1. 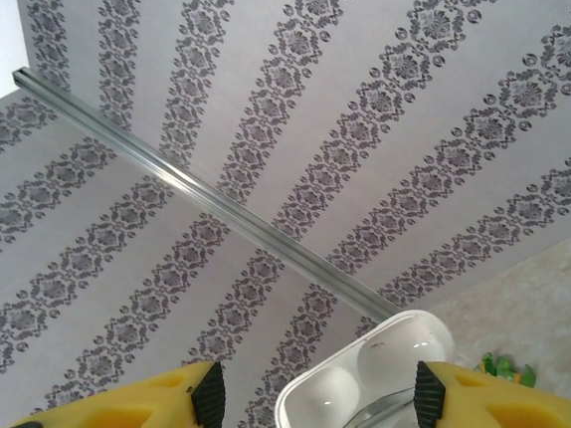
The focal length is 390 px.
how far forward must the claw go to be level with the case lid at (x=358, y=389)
1.5 cm along the approach axis.
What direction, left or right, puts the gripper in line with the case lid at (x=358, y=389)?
Right!
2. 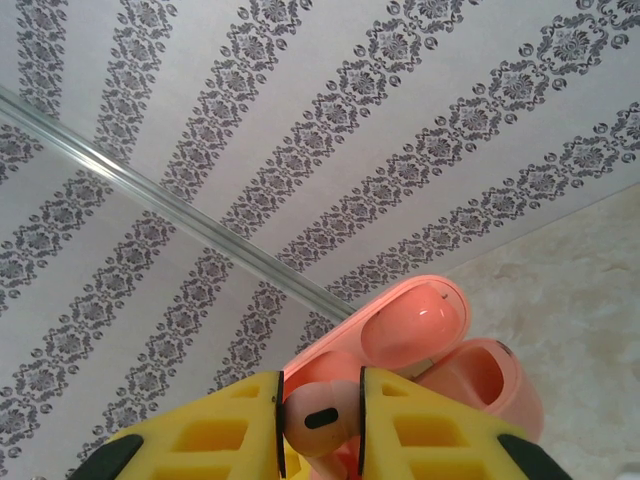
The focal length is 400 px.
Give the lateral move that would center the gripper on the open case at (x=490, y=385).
4.1 cm to the right or so.
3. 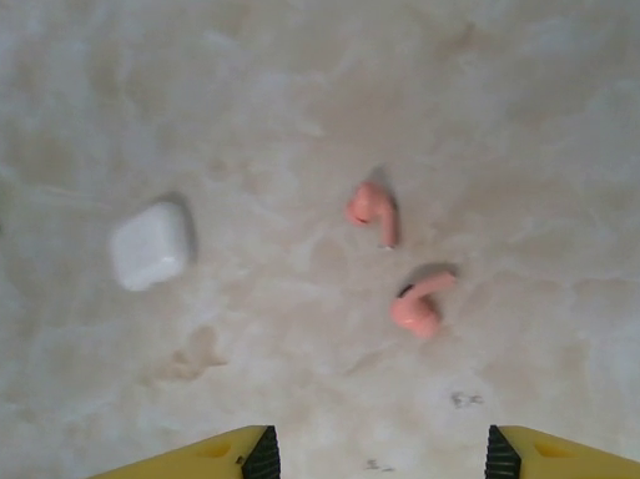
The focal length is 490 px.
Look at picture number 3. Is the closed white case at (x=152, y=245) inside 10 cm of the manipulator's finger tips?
No.
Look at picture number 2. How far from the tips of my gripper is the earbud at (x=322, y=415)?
1.2 cm, roughly.
